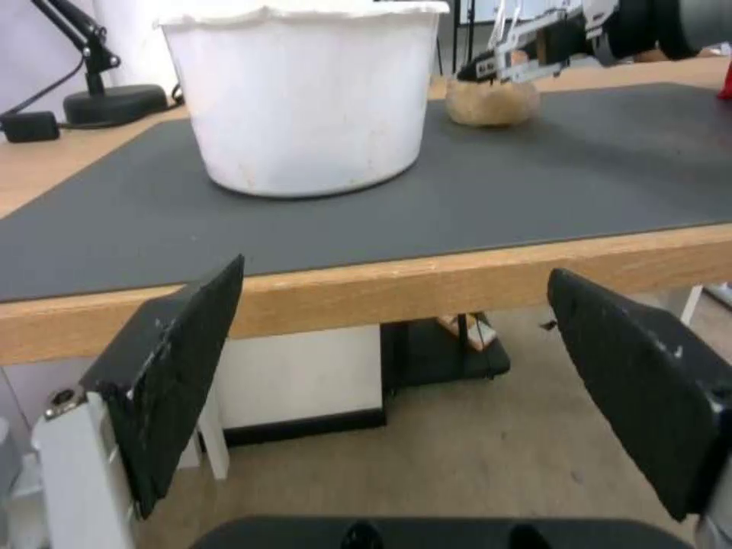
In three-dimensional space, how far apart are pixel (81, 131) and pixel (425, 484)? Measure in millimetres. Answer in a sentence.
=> The Euclidean distance from pixel (81, 131) to pixel (425, 484) measures 959 mm.
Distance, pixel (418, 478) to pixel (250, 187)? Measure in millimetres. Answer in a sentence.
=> distance from pixel (418, 478) to pixel (250, 187) is roughly 914 mm
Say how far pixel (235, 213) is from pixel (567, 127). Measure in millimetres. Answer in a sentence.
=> A straight line from pixel (235, 213) to pixel (567, 127) would be 370 mm long.
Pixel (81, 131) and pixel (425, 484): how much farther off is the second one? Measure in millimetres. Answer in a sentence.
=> Seen from the camera, pixel (425, 484) lies further off than pixel (81, 131) by about 486 mm.
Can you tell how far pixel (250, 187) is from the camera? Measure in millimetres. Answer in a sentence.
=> Along the camera's viewing axis, pixel (250, 187) is 283 mm out.
